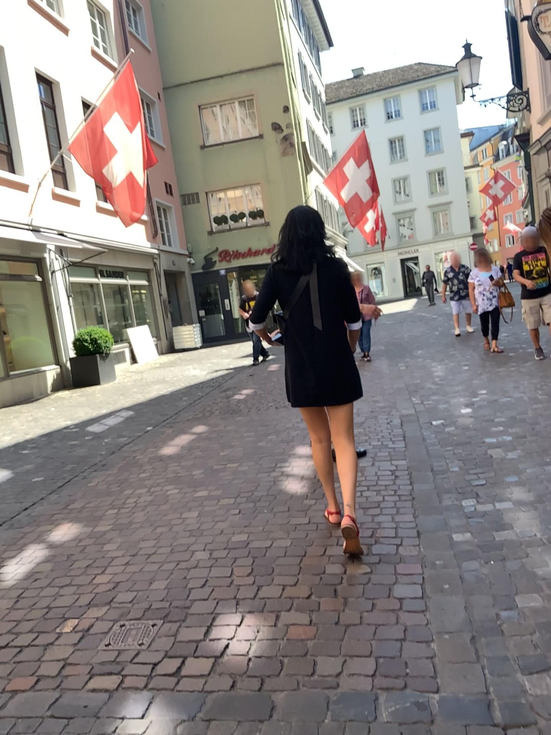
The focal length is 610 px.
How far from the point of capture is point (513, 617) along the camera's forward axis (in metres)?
2.30

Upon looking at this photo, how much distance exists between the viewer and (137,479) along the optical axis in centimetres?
482

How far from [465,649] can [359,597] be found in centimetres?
52

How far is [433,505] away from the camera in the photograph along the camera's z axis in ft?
11.6

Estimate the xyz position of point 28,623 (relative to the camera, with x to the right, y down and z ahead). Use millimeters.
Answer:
(-1088, 1130, 2697)

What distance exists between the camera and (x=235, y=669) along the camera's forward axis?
217cm

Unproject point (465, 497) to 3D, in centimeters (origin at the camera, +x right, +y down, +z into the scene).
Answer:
(110, 77, 358)

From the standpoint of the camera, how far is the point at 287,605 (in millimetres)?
2561

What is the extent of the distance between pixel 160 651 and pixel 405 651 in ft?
2.99

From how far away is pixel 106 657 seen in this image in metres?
2.34

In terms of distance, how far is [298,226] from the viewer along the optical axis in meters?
3.00

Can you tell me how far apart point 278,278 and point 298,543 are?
1371 mm

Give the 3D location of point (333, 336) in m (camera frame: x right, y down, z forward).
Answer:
(0.28, -0.15, 3.05)

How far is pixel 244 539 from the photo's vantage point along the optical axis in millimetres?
3320

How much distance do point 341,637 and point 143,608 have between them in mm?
917

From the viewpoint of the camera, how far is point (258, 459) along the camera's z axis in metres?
4.99
